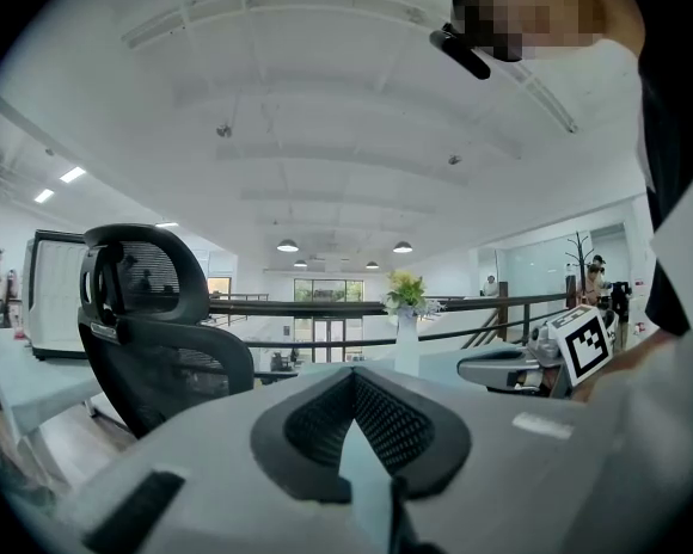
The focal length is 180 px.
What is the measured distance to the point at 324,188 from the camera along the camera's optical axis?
4.11 metres

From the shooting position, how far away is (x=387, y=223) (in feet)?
18.00

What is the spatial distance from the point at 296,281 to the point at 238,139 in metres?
4.63

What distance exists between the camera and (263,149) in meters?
2.77

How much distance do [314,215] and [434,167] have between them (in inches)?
131.52

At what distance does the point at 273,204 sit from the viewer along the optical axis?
14.520 ft

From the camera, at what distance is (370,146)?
2.81 meters

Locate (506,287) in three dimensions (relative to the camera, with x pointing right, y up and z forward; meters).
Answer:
(3.169, -0.185, 2.879)

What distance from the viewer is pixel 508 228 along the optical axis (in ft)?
8.88

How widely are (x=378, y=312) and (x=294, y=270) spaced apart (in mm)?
5777

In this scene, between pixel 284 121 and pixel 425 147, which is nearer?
pixel 284 121

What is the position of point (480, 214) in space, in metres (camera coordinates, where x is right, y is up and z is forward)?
(2.950, 1.406, 3.319)

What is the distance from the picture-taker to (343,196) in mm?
4457

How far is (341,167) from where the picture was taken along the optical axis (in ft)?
11.15

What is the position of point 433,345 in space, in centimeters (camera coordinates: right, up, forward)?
(133.8, -106.2, 251.9)

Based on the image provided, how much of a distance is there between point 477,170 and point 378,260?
4400mm

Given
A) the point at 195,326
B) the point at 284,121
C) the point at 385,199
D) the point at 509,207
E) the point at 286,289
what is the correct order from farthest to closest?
the point at 286,289, the point at 385,199, the point at 509,207, the point at 284,121, the point at 195,326

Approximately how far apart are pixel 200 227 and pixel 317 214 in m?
3.01

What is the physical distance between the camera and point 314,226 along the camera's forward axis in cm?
535.3

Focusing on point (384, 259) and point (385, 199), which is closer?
point (385, 199)

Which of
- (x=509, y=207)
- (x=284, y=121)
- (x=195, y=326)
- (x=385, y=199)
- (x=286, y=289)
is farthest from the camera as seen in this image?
(x=286, y=289)

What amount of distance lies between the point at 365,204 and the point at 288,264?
11.410ft

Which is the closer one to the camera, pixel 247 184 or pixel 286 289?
pixel 247 184
